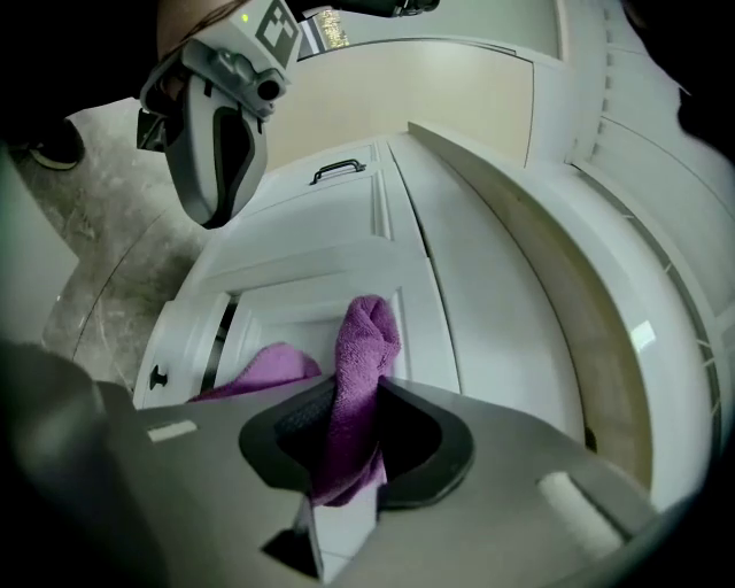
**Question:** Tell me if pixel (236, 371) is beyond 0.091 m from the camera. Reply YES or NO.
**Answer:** YES

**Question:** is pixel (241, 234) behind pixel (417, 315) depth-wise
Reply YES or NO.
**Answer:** YES

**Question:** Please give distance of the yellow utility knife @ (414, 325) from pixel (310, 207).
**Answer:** not found

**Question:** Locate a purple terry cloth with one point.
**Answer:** (365, 340)

